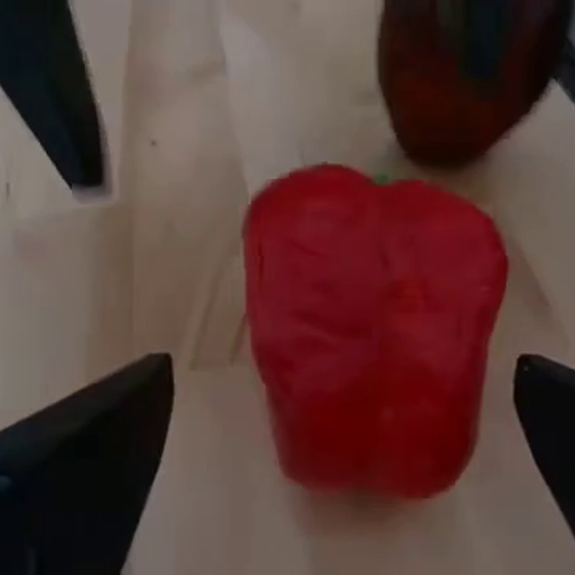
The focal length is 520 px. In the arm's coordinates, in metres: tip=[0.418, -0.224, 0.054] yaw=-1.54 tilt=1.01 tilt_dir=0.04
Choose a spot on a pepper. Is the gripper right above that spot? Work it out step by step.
Pepper: pixel (374, 320)
Where the gripper would land: (353, 382)
Offset right in the image ≈ 0.004 m
Offset up in the image ≈ 0.009 m
Image right, in the arm's axes = (cos(yaw), sin(yaw)) = (cos(-1.54), sin(-1.54)) = (0.031, -1.000)
Image up, in the arm's axes = (-sin(yaw), cos(yaw)) = (1.000, 0.031)
Move = offset right * image right + offset up * image up = 0.004 * (0.031, -1.000) + 0.009 * (1.000, 0.031) = (0.009, -0.004) m
Goal = tip + move = (0.418, -0.224) + (0.009, -0.004) = (0.427, -0.228) m
Length of the move = sqrt(0.009^2 + (-0.004)^2) = 0.010 m
Lined up (within 0.02 m)? 0.010 < 0.02, so yes
